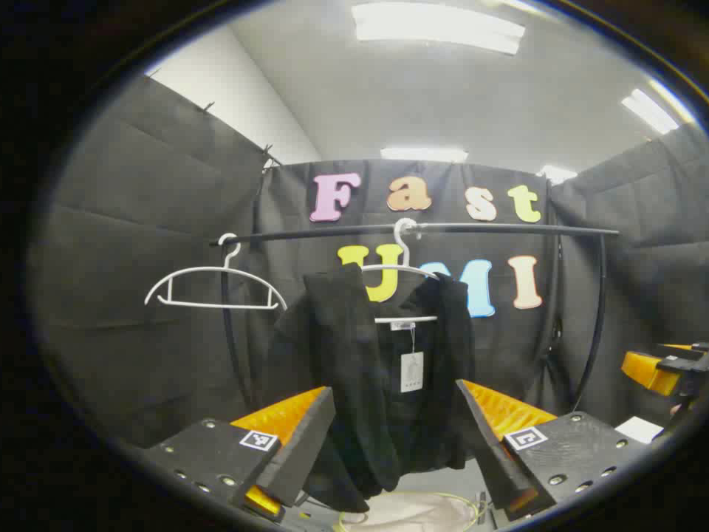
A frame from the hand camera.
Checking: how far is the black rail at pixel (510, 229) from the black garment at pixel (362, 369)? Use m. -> 0.40 m.
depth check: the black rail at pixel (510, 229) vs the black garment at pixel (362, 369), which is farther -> The black rail.
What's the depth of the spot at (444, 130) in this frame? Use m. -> 2.36 m.
